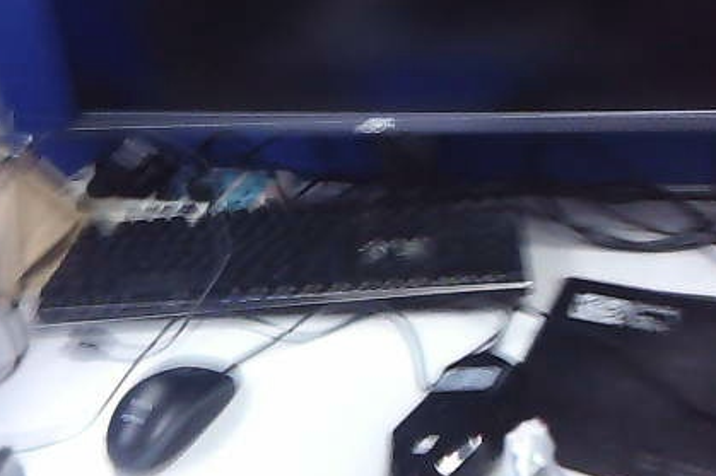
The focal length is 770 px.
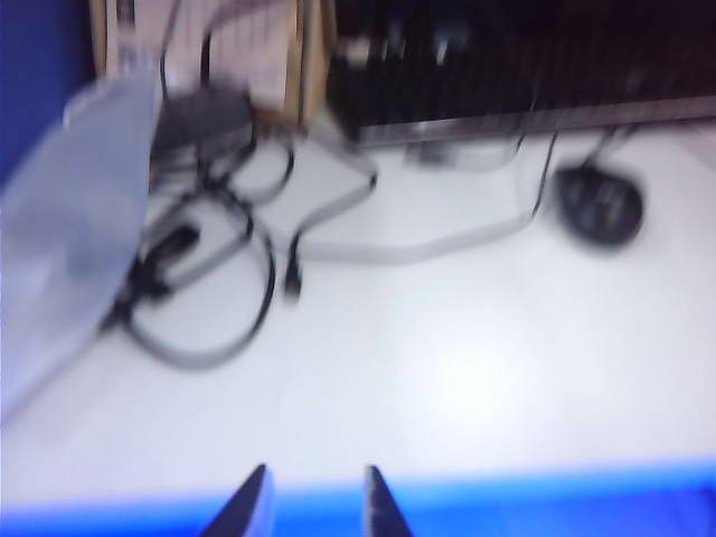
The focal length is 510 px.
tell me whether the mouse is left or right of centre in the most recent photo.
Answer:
right
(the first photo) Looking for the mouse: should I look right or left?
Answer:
left
